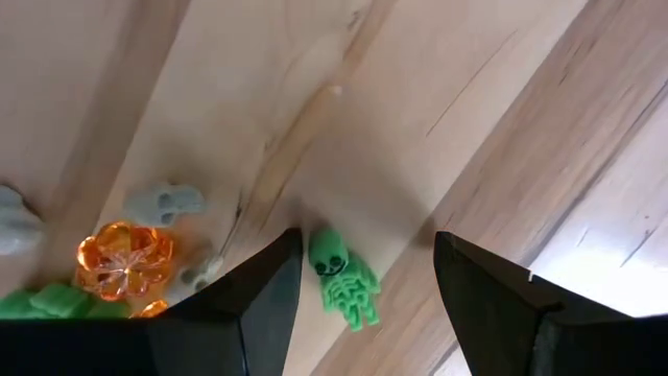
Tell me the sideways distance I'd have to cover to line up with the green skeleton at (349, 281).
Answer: 0.008 m to the left
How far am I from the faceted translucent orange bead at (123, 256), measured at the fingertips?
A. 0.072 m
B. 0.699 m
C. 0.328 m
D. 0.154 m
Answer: A
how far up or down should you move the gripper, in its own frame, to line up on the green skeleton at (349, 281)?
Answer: 0.006 m down
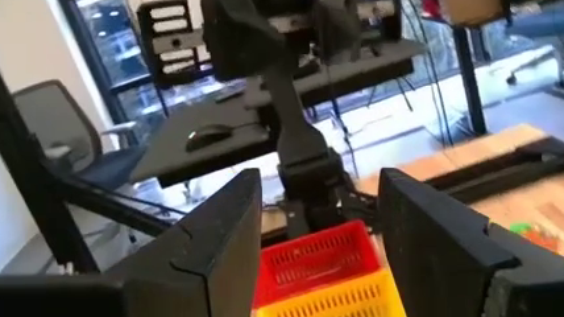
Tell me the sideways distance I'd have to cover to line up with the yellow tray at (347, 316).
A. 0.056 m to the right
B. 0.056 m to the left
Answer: A
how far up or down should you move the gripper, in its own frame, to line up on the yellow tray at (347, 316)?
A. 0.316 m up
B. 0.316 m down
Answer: B
